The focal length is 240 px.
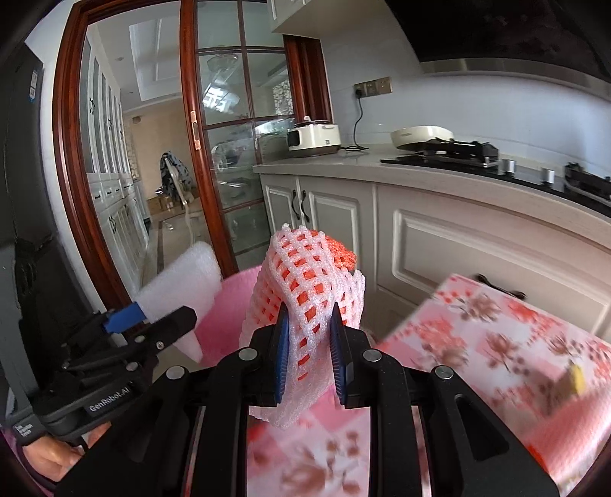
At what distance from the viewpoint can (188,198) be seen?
7.721 ft

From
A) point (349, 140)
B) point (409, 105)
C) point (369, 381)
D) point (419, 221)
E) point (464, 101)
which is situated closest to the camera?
point (369, 381)

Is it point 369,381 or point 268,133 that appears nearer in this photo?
point 369,381

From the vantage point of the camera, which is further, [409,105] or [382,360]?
[409,105]

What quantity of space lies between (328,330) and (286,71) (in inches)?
64.63

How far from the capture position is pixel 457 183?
370 millimetres

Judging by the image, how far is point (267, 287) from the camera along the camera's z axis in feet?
0.417

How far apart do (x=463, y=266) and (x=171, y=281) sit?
21.06 inches

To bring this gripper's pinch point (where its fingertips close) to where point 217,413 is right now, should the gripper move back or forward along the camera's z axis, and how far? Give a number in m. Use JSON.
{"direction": "back", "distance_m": 0.082}

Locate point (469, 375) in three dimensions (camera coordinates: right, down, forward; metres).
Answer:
(0.216, 0.163, 0.228)

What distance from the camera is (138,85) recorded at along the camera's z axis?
2330 millimetres

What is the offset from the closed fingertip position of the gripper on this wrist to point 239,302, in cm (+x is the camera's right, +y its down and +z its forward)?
(-12.4, 5.4, 28.2)

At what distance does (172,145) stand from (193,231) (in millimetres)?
3232

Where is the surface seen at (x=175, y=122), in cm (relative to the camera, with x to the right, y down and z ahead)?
(-290.8, -286.4, 400.2)

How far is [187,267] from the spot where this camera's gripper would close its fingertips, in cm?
12.2

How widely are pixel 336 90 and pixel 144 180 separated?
187.43 inches

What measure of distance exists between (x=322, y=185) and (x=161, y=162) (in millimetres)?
2203

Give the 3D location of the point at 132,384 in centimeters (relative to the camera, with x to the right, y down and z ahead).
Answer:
(-8.9, 6.7, 8.0)

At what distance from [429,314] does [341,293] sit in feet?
1.004

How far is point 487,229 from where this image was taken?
1.204ft

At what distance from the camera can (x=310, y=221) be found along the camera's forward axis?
3.013 feet

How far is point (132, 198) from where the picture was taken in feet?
7.654

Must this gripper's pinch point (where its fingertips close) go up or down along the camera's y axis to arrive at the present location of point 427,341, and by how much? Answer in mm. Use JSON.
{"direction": "down", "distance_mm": 97}

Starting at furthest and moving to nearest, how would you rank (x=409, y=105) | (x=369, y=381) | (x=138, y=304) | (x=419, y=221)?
1. (x=409, y=105)
2. (x=419, y=221)
3. (x=138, y=304)
4. (x=369, y=381)

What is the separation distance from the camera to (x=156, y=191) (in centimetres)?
438.7

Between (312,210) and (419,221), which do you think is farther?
(312,210)

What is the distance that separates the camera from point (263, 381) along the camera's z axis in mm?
66
